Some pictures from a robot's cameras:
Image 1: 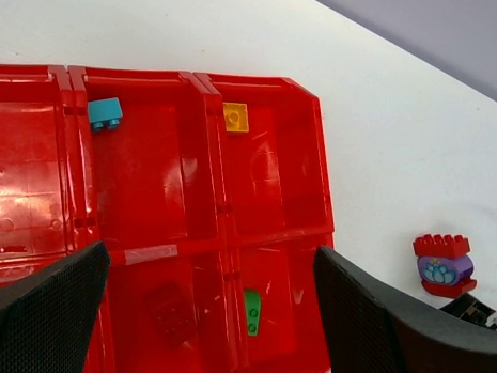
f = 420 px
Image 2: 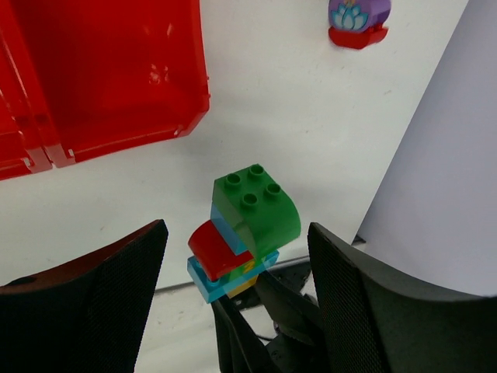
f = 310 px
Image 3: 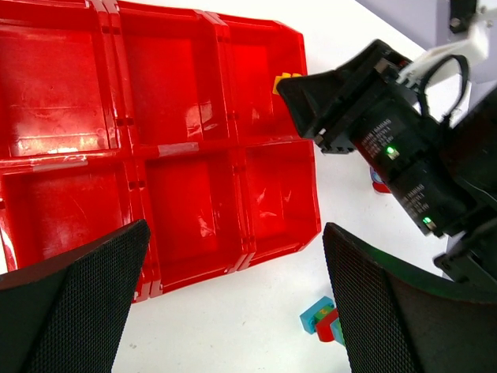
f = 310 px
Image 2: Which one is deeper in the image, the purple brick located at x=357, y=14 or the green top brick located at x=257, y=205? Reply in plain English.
Looks like the purple brick.
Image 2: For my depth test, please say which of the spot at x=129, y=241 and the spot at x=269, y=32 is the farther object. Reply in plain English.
The spot at x=269, y=32.
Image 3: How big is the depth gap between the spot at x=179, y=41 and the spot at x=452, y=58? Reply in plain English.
By about 17.6 cm.
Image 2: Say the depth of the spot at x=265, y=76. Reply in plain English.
Roughly 35.3 cm.
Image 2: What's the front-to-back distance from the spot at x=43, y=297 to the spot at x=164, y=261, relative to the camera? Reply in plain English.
About 34.0 cm further away.
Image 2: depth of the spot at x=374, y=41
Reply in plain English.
Around 34.6 cm.
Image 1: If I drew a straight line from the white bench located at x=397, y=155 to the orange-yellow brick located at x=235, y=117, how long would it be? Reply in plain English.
26.5 cm
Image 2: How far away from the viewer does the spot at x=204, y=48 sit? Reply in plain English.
About 29.9 cm from the camera.
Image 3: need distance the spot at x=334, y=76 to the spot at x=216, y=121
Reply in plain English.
16.1 cm or so.
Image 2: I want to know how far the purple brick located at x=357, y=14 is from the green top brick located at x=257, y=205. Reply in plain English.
Looks like 28.6 cm.
